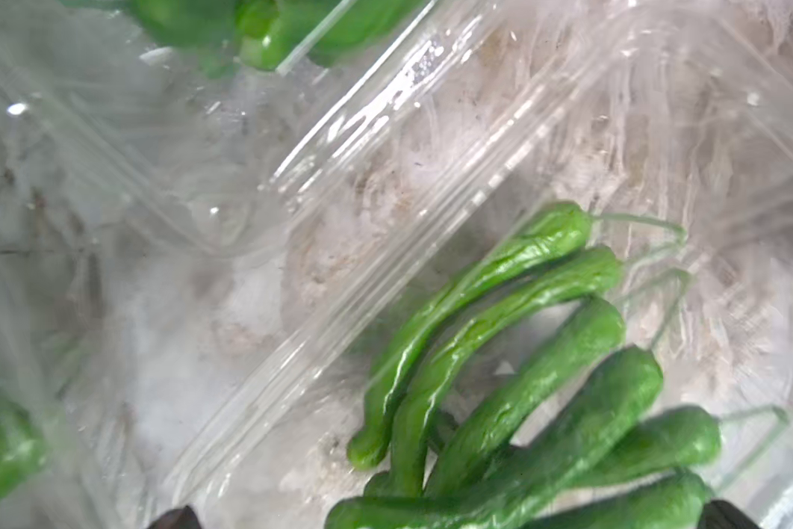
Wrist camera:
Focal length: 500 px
With respect to the picture, does the small green pepper at (552, 235) head down or up to reach the container at (656, 123)? Answer in JSON.
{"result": "up"}

Does the small green pepper at (552, 235) have to be pushed rightward to align with the gripper, assuming the gripper remains in place? Answer in JSON.
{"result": false}

The gripper won't move. Which way, right or left in this image, does the container at (656, 123) have to travel to get in line with it? Answer in JSON.
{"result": "left"}

